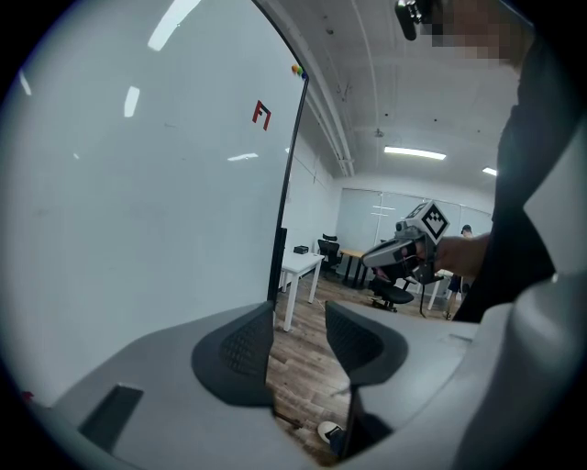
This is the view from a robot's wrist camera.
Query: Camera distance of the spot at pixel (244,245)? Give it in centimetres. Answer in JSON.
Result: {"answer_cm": 29}
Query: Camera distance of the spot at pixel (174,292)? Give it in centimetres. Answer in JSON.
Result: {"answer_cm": 16}
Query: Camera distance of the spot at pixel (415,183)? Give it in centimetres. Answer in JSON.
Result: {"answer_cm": 284}
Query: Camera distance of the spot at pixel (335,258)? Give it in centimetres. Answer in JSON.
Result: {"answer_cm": 326}
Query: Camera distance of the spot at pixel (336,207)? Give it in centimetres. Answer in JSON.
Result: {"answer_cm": 384}
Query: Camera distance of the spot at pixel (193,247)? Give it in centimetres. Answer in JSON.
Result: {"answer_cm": 19}
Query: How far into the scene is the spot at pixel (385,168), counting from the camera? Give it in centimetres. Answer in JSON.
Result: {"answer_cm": 321}
